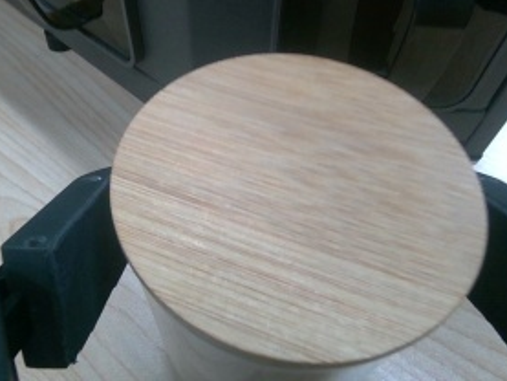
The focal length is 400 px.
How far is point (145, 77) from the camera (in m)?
0.177
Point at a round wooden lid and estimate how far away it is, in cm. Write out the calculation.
Pixel: (299, 211)
Edges: (112, 210), (484, 210)
Apparent span = 484 - 112 = 372 px
Actual span ≈ 5.8 cm
Depth = focal length · actual span / apparent span = 400 · 5.8 / 372 = 6.2 cm
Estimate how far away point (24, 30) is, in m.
0.245
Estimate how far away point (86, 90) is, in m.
0.212
